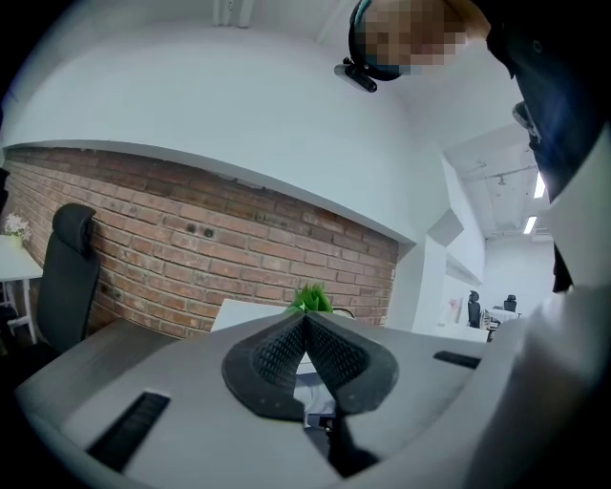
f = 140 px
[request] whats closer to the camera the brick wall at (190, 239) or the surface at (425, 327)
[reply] the brick wall at (190, 239)
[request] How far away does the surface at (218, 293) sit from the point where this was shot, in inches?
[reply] 18.7 in
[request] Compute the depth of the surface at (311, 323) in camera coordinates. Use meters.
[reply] 0.095 m
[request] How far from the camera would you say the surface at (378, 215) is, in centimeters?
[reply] 62.8 cm
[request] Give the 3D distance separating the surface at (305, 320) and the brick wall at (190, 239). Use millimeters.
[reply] 553 mm
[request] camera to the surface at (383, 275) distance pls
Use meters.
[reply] 0.804 m
